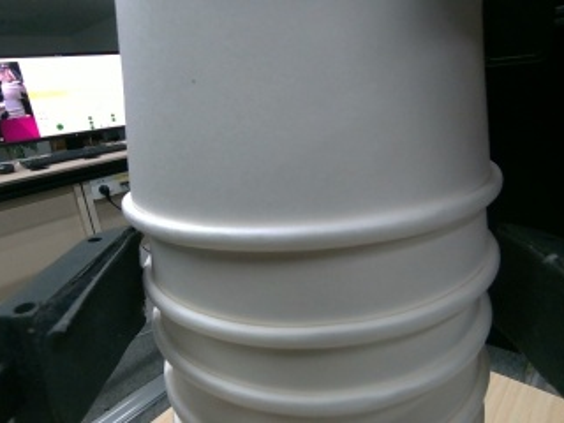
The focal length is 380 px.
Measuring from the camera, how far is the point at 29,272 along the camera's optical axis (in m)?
1.281

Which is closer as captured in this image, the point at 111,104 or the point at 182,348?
the point at 182,348

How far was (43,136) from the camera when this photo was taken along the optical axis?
61.51 inches

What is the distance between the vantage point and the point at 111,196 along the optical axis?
4.721 feet

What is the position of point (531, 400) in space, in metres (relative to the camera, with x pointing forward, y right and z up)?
(0.364, 0.241, -0.183)

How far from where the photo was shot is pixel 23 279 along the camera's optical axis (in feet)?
4.170

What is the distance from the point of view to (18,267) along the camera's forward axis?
1.256m

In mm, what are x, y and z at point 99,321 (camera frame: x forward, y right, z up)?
(75, -36, -22)

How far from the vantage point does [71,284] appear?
0.231 feet

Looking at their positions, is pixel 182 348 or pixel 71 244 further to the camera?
pixel 71 244

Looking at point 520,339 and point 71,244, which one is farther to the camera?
point 71,244

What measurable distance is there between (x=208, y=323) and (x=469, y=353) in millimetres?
46

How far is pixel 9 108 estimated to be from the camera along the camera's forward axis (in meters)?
1.485

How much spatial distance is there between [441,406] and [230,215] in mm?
51

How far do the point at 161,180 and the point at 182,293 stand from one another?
0.020 m

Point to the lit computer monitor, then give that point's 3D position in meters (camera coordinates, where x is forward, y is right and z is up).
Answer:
(51, 96), at (1.556, -0.935, 0.470)

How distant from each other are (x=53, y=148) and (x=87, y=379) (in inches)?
73.64

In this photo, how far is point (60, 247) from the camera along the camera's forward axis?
1349 mm
